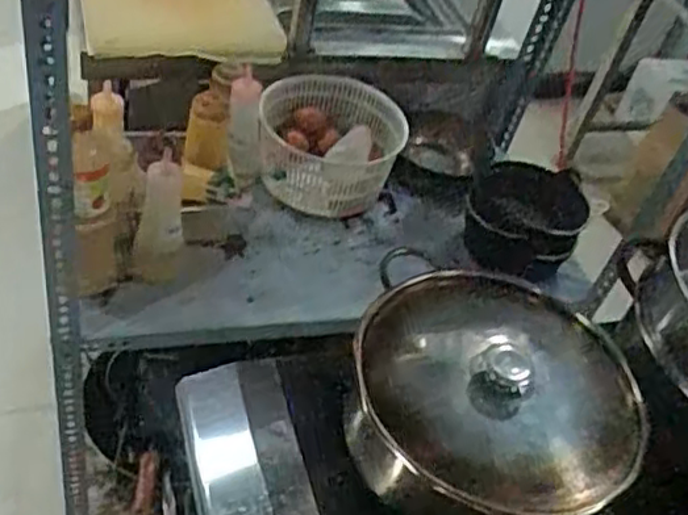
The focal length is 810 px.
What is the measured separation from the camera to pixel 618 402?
704 millimetres

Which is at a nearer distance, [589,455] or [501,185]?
[589,455]

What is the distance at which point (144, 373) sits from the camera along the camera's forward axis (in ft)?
4.25

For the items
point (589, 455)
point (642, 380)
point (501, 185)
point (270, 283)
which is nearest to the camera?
point (589, 455)

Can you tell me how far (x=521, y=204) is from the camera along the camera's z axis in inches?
49.98

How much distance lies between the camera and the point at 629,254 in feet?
3.07

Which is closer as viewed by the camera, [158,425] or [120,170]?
[120,170]

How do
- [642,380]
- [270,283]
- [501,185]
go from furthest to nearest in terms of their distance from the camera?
[501,185] → [270,283] → [642,380]

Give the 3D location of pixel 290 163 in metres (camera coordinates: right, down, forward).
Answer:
(-0.080, -0.140, 1.201)

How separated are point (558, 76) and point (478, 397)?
3.080 ft

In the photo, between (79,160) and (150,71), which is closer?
(79,160)

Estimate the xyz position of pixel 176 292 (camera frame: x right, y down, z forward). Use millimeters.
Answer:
(-221, 46, 1065)

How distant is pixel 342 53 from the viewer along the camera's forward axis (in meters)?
1.29

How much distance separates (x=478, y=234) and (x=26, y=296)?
0.98 meters

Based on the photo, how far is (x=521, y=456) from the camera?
2.299 ft

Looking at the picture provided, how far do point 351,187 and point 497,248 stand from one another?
241mm

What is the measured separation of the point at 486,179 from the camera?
1.29 m

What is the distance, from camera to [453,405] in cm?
71.7

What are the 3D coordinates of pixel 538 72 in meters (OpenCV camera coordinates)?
(0.334, -0.318, 1.407)

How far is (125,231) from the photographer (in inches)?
40.31

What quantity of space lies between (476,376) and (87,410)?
81.9 cm

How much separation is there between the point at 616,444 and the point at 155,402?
821 mm

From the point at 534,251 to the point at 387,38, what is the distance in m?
0.42
